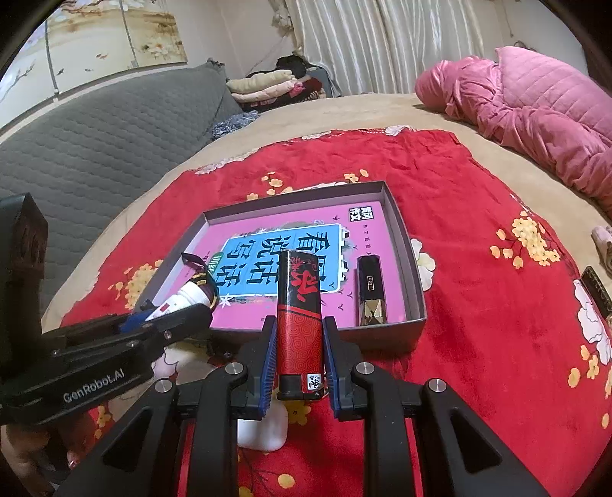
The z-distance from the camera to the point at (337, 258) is 0.257 metres.
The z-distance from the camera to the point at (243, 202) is 0.363 metres.
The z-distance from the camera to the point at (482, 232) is 0.233 metres.
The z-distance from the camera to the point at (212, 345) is 0.188 metres.
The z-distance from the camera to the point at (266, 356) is 0.087 metres.
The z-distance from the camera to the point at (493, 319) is 0.154 metres.
